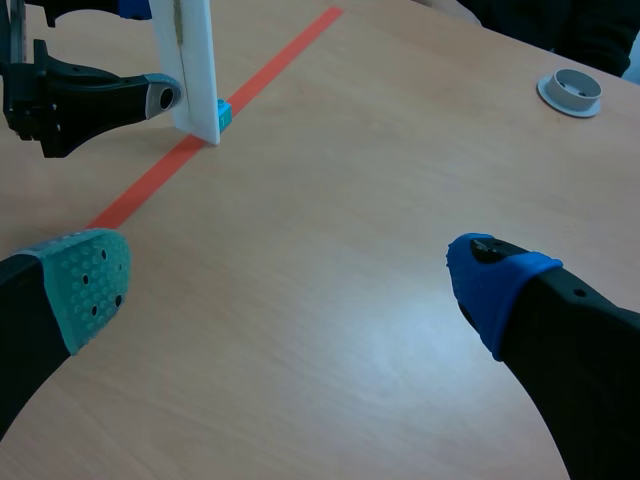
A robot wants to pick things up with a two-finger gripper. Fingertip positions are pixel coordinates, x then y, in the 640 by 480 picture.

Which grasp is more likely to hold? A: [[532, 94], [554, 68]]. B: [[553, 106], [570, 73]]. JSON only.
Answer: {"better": "B", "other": "slips"}

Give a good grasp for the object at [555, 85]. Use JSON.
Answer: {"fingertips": [[540, 77], [600, 109]]}

